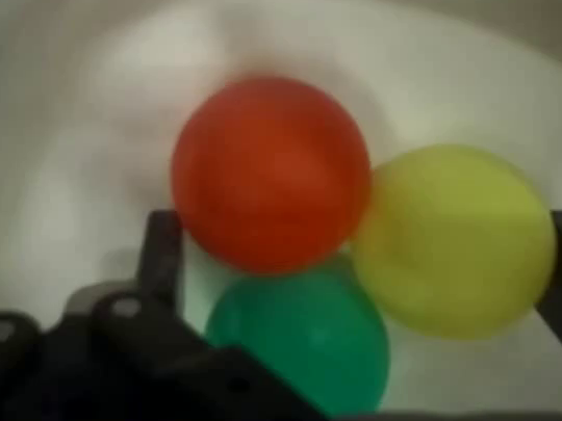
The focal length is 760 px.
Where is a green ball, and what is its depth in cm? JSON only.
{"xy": [303, 319], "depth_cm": 16.3}
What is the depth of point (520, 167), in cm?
17.3
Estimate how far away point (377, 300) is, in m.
0.17
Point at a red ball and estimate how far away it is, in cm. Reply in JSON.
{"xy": [271, 158], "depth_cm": 15.0}
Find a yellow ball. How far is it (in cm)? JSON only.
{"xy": [455, 236], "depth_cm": 15.6}
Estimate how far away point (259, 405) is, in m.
0.09
